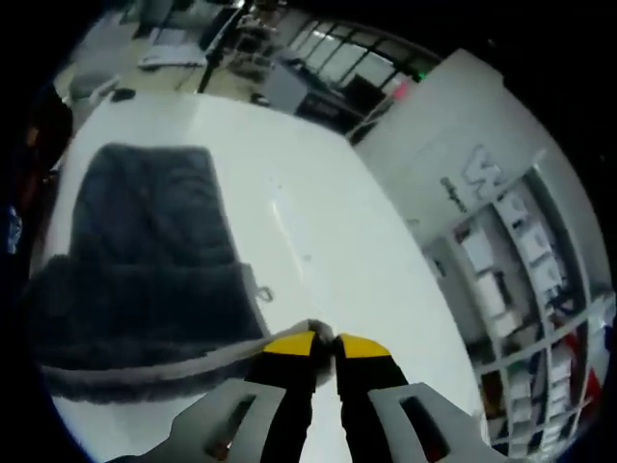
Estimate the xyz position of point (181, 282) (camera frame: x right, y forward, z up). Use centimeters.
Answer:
(-20.1, 24.0, -5.9)

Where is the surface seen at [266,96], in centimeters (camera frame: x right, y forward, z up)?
(-72.1, 211.8, 188.2)

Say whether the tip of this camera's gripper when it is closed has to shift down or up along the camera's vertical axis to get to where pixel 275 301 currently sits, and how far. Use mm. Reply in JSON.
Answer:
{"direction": "down", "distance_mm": 45}

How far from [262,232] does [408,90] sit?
2.779 metres

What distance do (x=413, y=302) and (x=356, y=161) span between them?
2.233 ft

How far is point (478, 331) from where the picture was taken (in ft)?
5.786

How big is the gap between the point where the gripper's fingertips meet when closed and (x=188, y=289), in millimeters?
231

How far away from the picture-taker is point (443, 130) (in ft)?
6.123

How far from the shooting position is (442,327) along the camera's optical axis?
606 millimetres

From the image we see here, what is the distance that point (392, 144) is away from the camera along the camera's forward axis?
2332 mm

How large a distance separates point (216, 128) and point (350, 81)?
3.921 m

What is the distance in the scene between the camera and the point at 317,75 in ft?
7.203

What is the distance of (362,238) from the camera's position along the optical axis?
1.899 feet

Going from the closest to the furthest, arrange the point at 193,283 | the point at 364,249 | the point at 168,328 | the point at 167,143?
the point at 168,328 < the point at 193,283 < the point at 167,143 < the point at 364,249

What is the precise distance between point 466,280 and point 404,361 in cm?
208.6

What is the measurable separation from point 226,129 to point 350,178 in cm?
48.7

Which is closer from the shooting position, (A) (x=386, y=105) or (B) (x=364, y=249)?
(B) (x=364, y=249)

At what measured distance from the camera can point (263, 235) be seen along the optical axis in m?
0.383

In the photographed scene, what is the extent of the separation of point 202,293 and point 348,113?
2698 millimetres

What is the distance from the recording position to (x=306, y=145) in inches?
27.94

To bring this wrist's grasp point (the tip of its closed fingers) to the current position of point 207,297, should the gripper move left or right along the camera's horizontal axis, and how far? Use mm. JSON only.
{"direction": "left", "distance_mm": 175}

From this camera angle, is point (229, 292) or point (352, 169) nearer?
point (229, 292)

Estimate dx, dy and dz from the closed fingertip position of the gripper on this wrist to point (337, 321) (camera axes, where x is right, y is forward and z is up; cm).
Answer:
(2.0, 24.8, -10.0)

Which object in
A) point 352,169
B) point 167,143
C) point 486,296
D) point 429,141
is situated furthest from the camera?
point 429,141

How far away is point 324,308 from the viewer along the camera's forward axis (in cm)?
37.6

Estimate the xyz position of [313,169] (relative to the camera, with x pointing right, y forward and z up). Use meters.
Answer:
(-0.026, 0.638, 0.234)

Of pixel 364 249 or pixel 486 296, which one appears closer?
pixel 364 249
